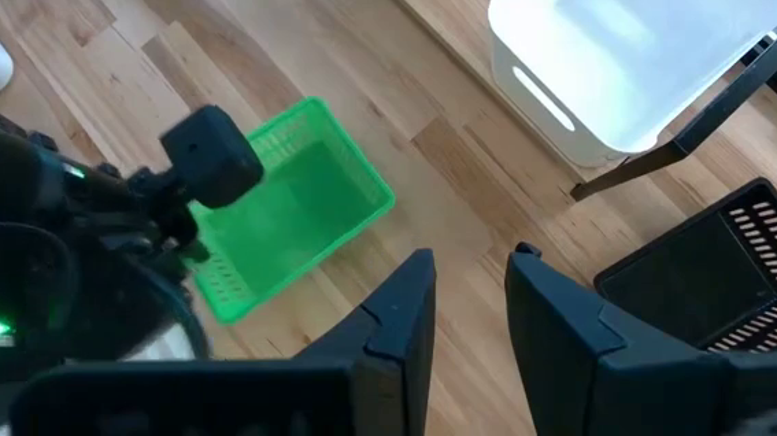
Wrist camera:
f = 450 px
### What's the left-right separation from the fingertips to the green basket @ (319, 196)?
left 11.1 cm

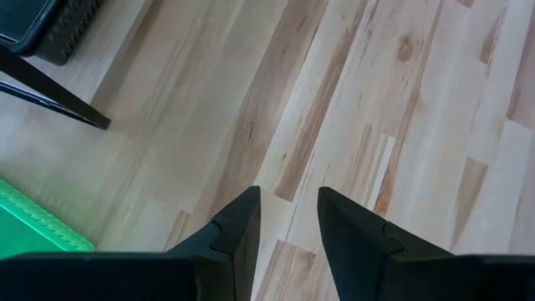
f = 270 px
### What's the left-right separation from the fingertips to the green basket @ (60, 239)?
left 17.0 cm

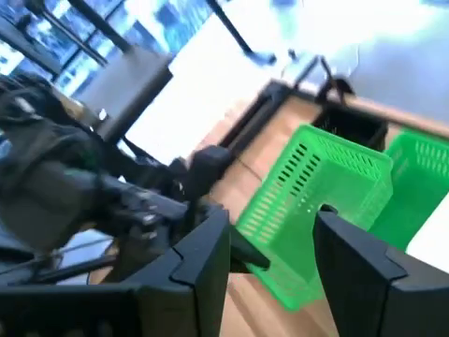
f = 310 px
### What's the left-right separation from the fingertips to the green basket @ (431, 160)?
right 22.9 cm

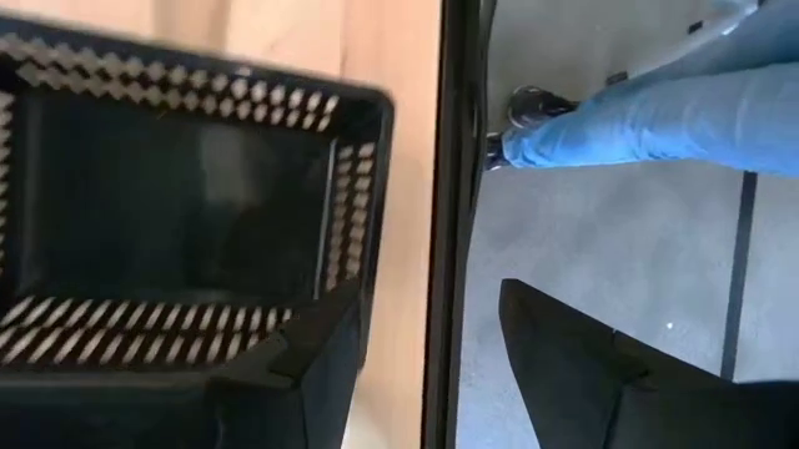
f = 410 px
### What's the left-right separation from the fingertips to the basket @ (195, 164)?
left 10.6 cm

